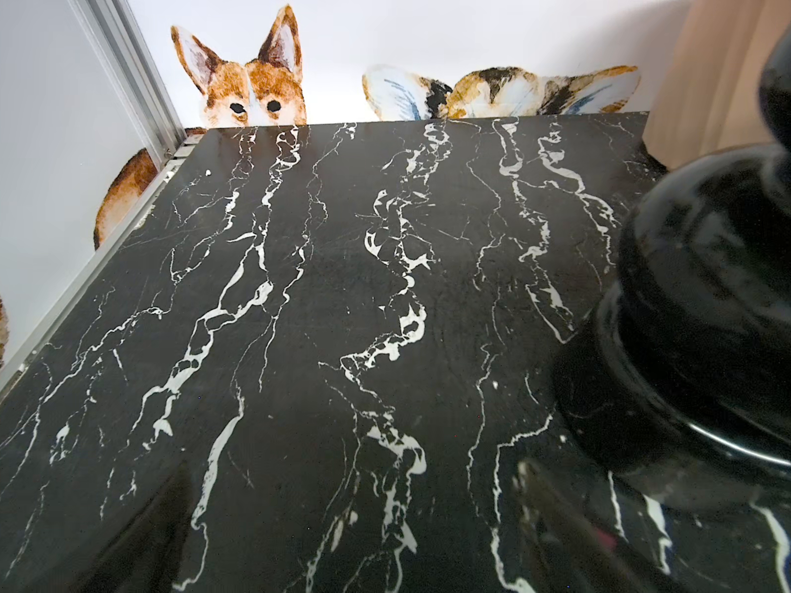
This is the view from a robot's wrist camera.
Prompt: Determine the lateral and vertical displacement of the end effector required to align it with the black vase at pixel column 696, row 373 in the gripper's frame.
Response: 10.4 cm right, 2.1 cm up.

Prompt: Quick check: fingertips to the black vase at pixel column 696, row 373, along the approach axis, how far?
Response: 1.7 cm.

